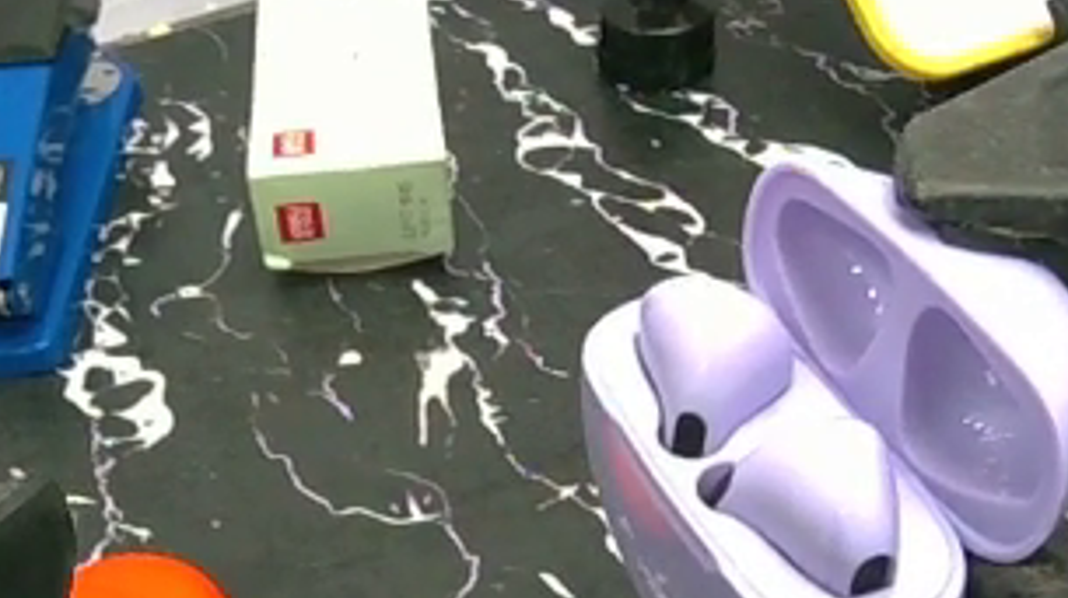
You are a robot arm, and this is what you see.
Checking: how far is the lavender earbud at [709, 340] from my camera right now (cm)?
12.9 cm.

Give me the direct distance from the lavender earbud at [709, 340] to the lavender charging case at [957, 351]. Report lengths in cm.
I'd say 2.2 cm.

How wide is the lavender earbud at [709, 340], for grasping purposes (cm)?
I'd estimate 1.4 cm.

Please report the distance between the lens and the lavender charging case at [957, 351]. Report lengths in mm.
Looks like 122 mm.

